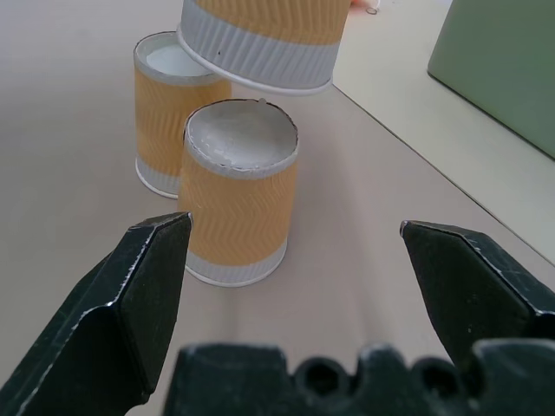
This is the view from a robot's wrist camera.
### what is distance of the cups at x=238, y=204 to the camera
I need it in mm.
I'd say 158 mm.

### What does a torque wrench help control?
How tightly a fastener is turned

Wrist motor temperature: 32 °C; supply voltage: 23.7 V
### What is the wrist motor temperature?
32 °C

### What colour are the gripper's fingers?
Black

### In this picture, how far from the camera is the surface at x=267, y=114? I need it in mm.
Maybe 177 mm.

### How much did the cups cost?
Can't tell from the photo

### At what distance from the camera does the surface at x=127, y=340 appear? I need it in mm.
Around 61 mm.

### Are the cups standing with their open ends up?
No, they're upside down

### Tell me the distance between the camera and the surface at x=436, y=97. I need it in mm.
Roughly 400 mm.

